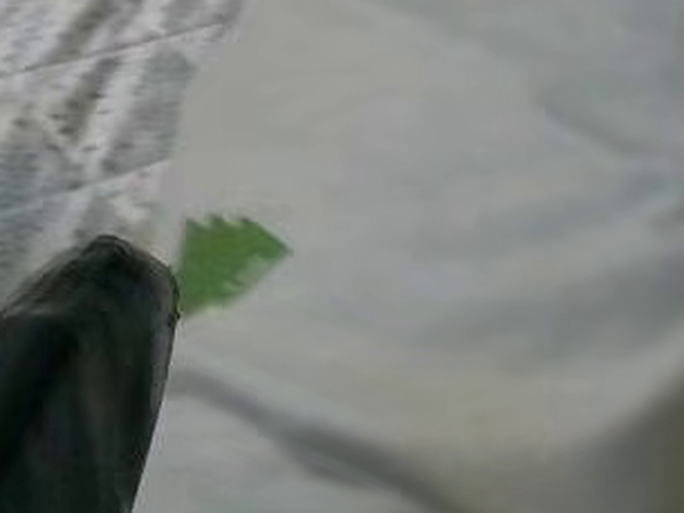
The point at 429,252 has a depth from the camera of 0.225 metres.
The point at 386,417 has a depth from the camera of 0.204 metres.
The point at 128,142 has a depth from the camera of 0.479 metres.
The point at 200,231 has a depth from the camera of 0.275 metres.
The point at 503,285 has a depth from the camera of 0.210 metres.
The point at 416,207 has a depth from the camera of 0.236 metres.
